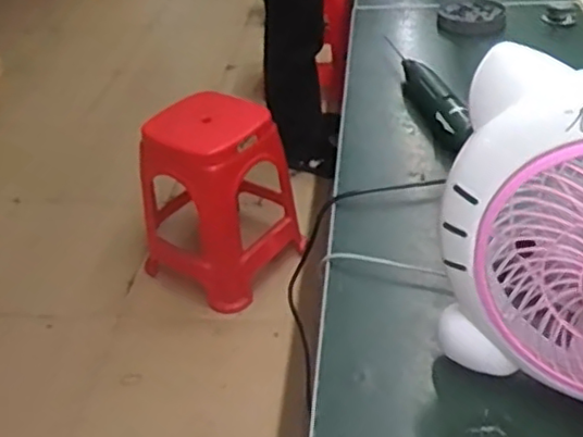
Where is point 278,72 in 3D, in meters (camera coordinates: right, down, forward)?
(-0.041, -0.477, 2.193)

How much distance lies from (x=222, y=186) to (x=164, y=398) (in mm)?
516

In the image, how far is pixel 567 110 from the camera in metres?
0.418

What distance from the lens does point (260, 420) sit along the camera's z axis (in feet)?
4.607

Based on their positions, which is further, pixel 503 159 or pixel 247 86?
pixel 247 86

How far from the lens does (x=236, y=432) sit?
4.583 ft

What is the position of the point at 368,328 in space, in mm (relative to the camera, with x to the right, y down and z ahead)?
(69, 99, 604)

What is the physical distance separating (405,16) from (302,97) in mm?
1009

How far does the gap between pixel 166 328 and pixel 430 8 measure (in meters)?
1.015

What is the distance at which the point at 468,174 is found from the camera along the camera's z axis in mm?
477

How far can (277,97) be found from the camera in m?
2.231

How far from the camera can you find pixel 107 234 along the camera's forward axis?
1.923 metres

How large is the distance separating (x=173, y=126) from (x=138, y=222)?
375 mm

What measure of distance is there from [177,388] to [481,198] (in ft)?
4.002

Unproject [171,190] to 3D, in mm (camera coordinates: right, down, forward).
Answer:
(-394, -91, 2204)

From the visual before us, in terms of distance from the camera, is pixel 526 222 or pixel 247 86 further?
pixel 247 86

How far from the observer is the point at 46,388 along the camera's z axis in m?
1.580

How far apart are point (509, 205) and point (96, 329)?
1.488 m

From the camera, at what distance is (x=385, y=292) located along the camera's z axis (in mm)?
640

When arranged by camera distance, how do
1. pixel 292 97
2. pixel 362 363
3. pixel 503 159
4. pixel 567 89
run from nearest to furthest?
1. pixel 567 89
2. pixel 503 159
3. pixel 362 363
4. pixel 292 97

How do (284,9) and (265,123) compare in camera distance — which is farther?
(284,9)

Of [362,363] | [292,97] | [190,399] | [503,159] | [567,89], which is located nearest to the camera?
[567,89]

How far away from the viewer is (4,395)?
1572mm
